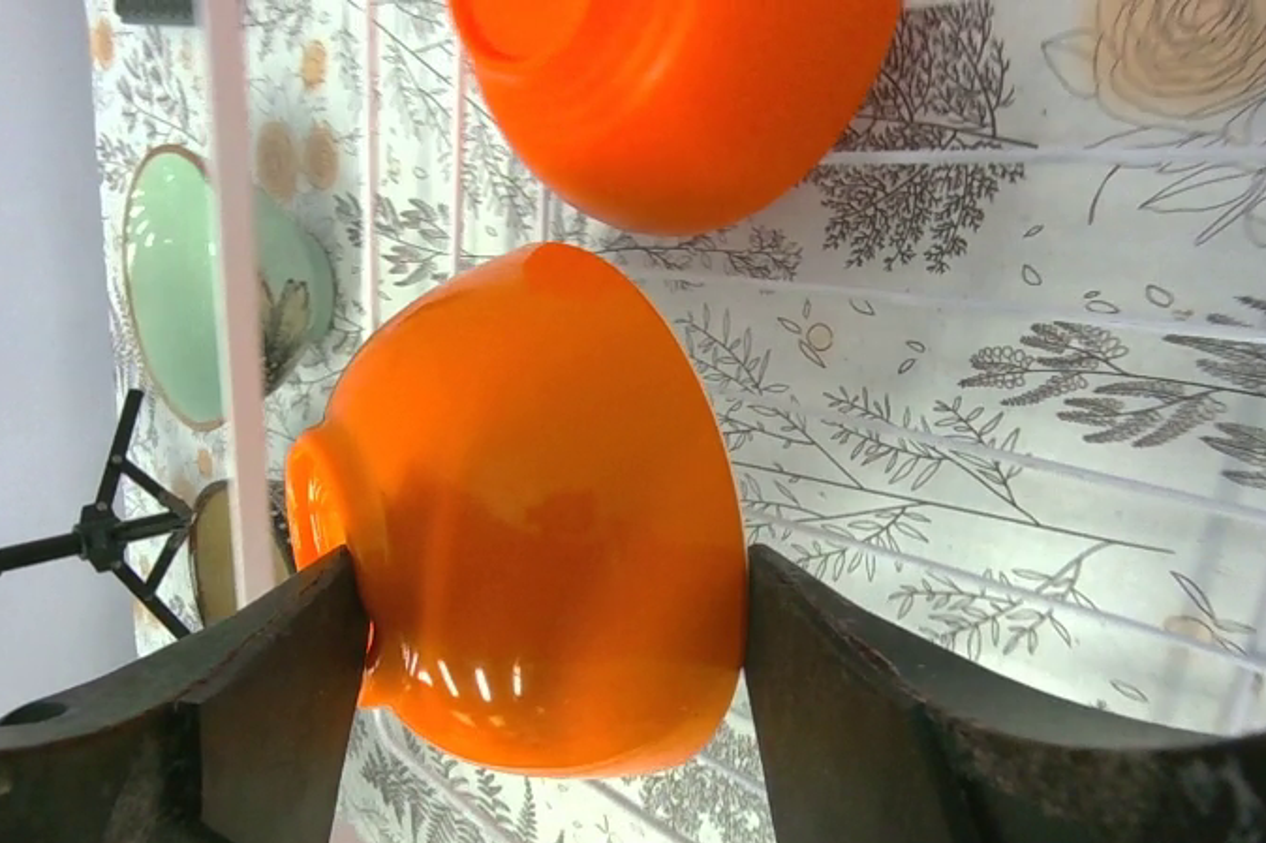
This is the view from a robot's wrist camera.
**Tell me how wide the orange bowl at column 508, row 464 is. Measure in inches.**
Approximately 2.5 inches.

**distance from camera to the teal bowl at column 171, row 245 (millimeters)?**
It's 382 millimeters away.

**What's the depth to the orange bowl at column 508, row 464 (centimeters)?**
The camera is 12.4 centimeters from the orange bowl at column 508, row 464.

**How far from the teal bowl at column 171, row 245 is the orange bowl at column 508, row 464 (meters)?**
~0.327 meters

